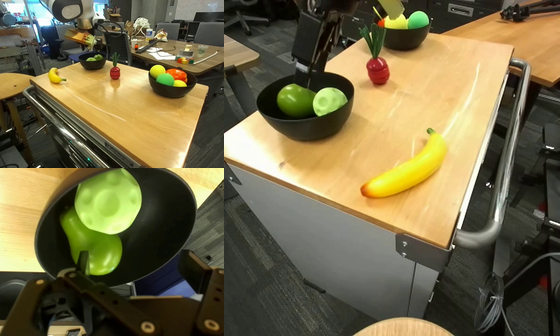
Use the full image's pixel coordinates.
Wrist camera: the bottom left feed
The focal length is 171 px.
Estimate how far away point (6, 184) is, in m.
0.173
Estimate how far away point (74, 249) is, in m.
0.201
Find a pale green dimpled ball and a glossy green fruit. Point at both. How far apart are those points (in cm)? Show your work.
Pale green dimpled ball: at (108, 202), depth ≈ 15.2 cm
Glossy green fruit: at (101, 254), depth ≈ 19.8 cm
Offset across the image ≈ 4.7 cm
Depth offset = 19.8 − 15.2 = 4.6 cm
Straight-line distance = √(offset across the image² + depth offset²) = √(4.7² + 4.6²) = 6.6 cm
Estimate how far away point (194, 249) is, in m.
2.010
